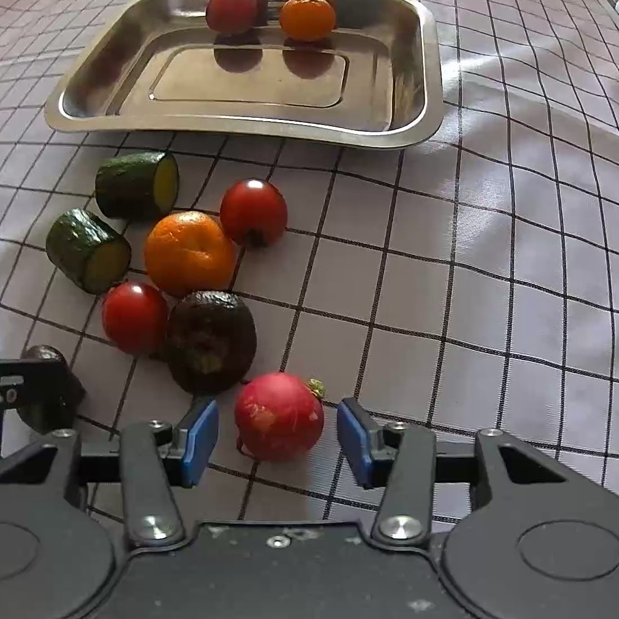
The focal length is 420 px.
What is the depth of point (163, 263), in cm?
18.4
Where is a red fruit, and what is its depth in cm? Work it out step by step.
Pixel: (277, 411)
Endpoints: (235, 416), (323, 416)
Span in the image = 323 - 235 = 88 px
Actual span ≈ 3.4 cm
Depth = focal length · actual span / span in the image = 420 · 3.4 / 88 = 16.2 cm
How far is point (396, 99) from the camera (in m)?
0.245
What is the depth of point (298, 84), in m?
0.259
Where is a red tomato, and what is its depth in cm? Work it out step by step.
Pixel: (253, 208)
Endpoints: (220, 209), (287, 216)
Span in the image = √((287 - 220)² + (216 - 209)²) = 67 px
Actual span ≈ 3.2 cm
Depth = focal length · actual span / span in the image = 420 · 3.2 / 67 = 20.1 cm
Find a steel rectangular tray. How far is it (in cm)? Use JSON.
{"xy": [369, 85], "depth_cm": 25.5}
